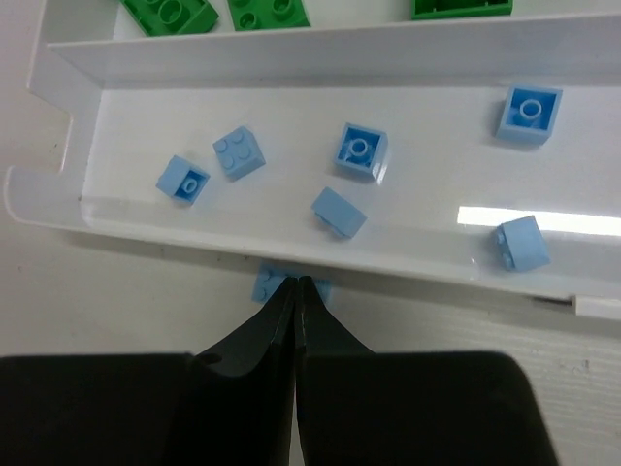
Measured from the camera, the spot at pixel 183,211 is 0.173 m away.
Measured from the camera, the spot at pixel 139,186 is 0.182 m away.
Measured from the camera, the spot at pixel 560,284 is 0.127 m away.
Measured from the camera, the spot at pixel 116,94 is 0.192 m away.
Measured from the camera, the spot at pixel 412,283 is 0.144 m away.
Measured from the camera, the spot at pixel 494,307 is 0.135 m away.
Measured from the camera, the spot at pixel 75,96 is 0.182 m away.
